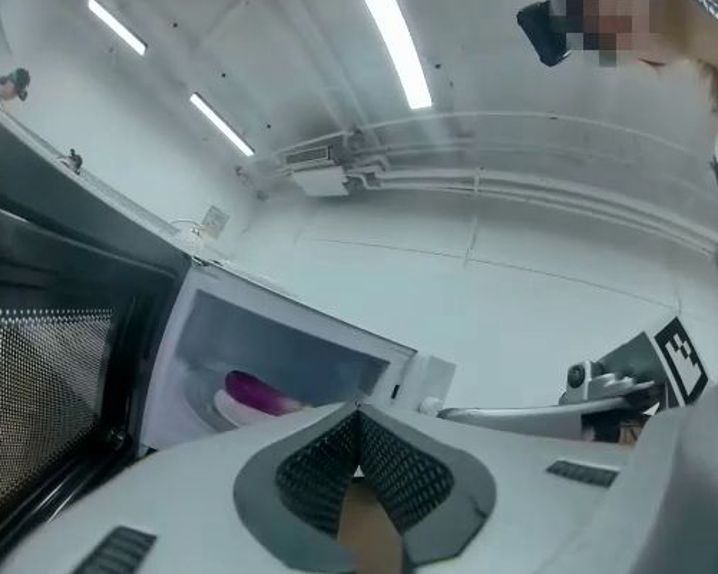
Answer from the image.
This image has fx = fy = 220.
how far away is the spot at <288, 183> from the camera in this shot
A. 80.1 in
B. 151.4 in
B
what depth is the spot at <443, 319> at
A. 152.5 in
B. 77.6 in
B
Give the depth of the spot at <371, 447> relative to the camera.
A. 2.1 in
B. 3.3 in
B
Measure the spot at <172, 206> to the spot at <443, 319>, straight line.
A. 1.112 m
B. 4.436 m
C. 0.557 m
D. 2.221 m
B
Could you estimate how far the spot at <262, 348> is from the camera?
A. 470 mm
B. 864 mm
A
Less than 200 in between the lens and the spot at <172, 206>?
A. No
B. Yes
B
